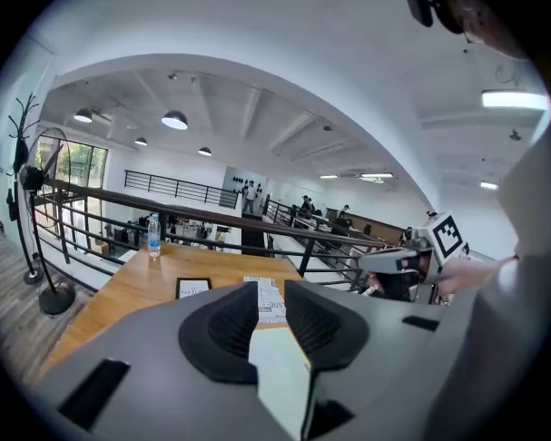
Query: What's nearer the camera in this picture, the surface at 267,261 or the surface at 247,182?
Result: surface at 267,261
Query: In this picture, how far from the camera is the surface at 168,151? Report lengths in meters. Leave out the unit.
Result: 4.60
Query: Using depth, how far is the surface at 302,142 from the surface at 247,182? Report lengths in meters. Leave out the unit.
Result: 3.40
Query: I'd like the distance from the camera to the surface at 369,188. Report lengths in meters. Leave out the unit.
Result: 5.05
